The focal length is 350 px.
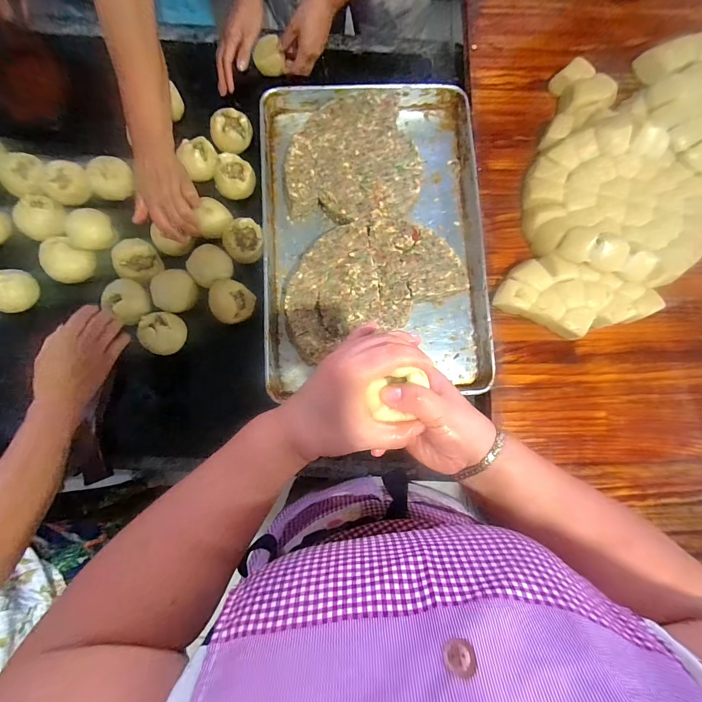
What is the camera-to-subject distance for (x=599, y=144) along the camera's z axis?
61.2cm

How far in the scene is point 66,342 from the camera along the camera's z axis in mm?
468

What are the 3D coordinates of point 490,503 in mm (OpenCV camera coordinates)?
(126, 138, 312)

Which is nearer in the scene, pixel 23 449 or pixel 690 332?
pixel 23 449

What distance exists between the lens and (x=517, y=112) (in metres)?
0.69

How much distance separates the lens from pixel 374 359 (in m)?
0.28

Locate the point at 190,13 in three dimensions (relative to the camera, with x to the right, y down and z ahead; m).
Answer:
(-0.372, -0.783, 0.800)

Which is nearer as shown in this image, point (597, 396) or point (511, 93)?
point (597, 396)

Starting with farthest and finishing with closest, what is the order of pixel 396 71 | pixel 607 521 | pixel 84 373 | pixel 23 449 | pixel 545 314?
pixel 396 71, pixel 545 314, pixel 84 373, pixel 23 449, pixel 607 521

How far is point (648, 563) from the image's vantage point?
265 millimetres

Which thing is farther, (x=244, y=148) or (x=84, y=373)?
(x=244, y=148)

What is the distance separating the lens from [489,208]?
0.65 m

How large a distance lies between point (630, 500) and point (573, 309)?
36.3 cm

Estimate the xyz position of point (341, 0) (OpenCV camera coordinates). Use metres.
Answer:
(-0.016, -0.599, 0.590)

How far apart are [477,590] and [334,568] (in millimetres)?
99

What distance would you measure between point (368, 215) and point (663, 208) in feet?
1.75

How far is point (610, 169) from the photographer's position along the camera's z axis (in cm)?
62.1

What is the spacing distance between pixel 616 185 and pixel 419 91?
1.358 ft

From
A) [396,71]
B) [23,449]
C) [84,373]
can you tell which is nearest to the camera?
[23,449]

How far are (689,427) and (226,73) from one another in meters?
1.09

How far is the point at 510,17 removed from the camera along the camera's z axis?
70.8cm

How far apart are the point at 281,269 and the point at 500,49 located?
641 mm

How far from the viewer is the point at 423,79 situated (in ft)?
2.44
